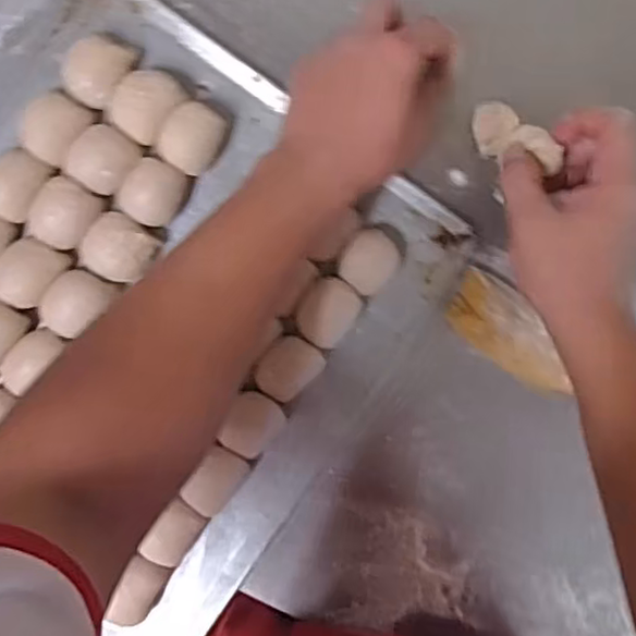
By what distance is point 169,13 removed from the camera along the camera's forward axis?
0.48 meters

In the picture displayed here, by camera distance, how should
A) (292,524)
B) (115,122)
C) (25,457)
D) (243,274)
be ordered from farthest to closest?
(292,524) → (115,122) → (243,274) → (25,457)

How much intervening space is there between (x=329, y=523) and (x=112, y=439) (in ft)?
0.79

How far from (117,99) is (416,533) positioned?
365mm

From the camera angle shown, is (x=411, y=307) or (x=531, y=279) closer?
(x=531, y=279)

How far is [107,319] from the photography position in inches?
13.83

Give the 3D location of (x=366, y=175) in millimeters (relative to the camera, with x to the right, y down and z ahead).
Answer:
(29, -84, 406)

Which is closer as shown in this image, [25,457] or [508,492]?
[25,457]

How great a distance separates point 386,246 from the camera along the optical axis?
480 millimetres

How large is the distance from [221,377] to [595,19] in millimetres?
371

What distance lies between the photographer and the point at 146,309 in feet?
1.13

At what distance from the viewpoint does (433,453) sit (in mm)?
509

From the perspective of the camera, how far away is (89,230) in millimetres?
467

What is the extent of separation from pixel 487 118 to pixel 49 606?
388 mm

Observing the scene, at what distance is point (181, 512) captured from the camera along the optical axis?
490mm

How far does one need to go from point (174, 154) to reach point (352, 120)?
13.8 cm

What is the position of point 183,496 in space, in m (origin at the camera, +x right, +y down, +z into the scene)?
(-0.089, 0.118, 0.487)

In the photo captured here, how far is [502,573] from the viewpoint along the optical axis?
0.52 m

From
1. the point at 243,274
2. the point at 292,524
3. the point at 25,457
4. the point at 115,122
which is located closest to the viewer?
the point at 25,457

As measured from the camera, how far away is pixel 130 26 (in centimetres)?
47.5

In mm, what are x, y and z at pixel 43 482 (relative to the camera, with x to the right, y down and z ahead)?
(-113, 67, 304)

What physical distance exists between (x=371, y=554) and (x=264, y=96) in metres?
0.34

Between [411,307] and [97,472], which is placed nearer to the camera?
[97,472]
